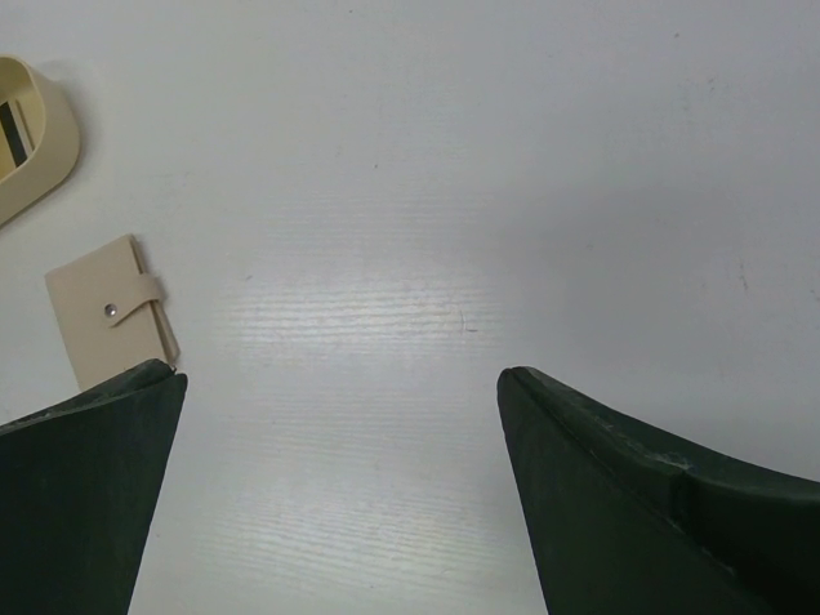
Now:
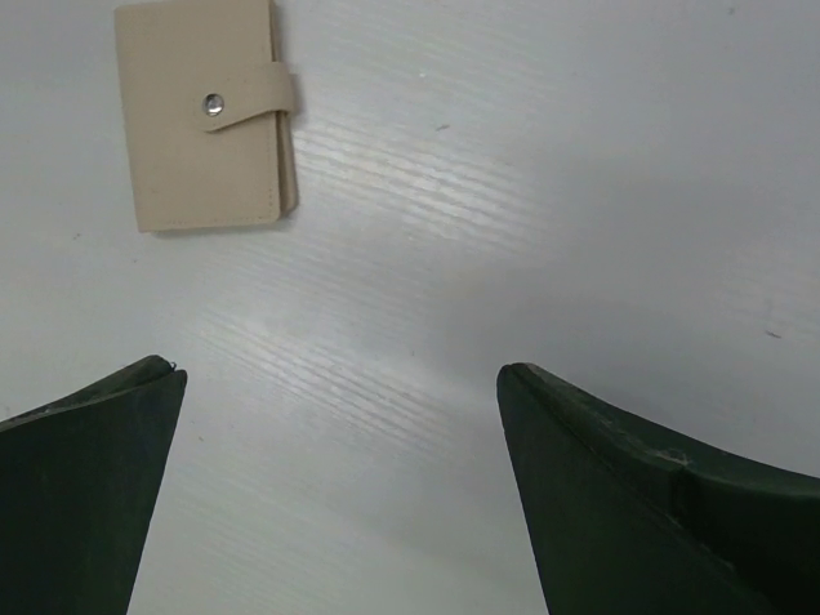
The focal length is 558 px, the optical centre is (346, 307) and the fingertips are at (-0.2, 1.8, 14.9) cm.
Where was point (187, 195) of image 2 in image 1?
[109, 369]
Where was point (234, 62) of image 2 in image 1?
[117, 281]
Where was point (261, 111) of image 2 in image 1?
[139, 304]
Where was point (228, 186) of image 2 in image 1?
[132, 355]
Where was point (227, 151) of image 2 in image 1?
[125, 334]
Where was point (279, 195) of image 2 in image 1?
[163, 350]
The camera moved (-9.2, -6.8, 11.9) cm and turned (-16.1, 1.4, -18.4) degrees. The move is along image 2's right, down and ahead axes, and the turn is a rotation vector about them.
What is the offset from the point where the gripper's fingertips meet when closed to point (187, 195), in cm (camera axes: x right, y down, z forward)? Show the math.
In image 1: (109, 369)
Lens distortion: small
Without the rotation = (109, 369) rotated by (16.1, -1.4, 18.4) degrees = (104, 129)
Disparity in x = 104 - 187 = -83 px
Pixels from centre = 104 - 346 = -242 px
Depth = (focal length · move right - pixels from centre · move ahead) / disparity = (558 · (-9.2) - (-242) · 11.9) / (-83) = (-5133.6 - (-2879.8)) / (-83) = -2253.8 / (-83) = 27.2 cm
Right of the camera = (x - centre x) · depth / focal length = (187 - 346) · 27.2 / 558 = -7.8 cm
Down from the camera = (y - centre y) · depth / focal length = (195 - 307) · 27.2 / 558 = -5.5 cm
From the fingertips = (right, down, depth) - fingertips = (-7.8, -5.5, 27.2) - (-0.2, 1.8, 14.9) = (-7.6, -7.3, 12.3) cm
Between the fingers? no
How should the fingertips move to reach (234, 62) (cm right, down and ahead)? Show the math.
In image 1: (117, 281)
Lens distortion: small
Without the rotation = (117, 281) rotated by (16.1, -1.4, 18.4) degrees = (131, 37)
Disparity in x = 131 - 234 = -103 px
Pixels from centre = 131 - 346 = -215 px
Depth = (focal length · move right - pixels from centre · move ahead) / disparity = (558 · (-9.2) - (-215) · 11.9) / (-103) = (-5133.6 - (-2558.5)) / (-103) = -2575.1 / (-103) = 25.0 cm
Right of the camera = (x - centre x) · depth / focal length = (234 - 346) · 25.0 / 558 = -5.0 cm
Down from the camera = (y - centre y) · depth / focal length = (62 - 307) · 25.0 / 558 = -11.0 cm
From the fingertips = (right, down, depth) - fingertips = (-5.0, -11.0, 25.0) - (-0.2, 1.8, 14.9) = (-4.8, -12.8, 10.1) cm
Between the fingers? no
